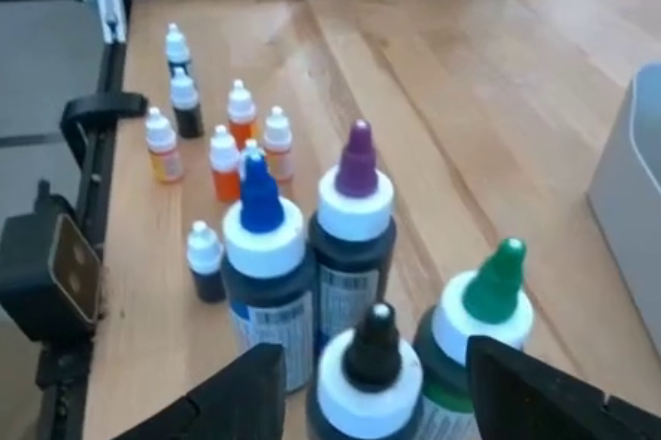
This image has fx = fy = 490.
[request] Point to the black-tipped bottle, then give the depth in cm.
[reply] (360, 403), 12.0 cm
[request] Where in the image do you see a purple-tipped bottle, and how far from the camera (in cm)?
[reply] (352, 224), 17.0 cm
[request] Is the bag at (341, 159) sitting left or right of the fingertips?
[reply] not in this picture
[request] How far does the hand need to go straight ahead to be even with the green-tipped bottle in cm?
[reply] 2.6
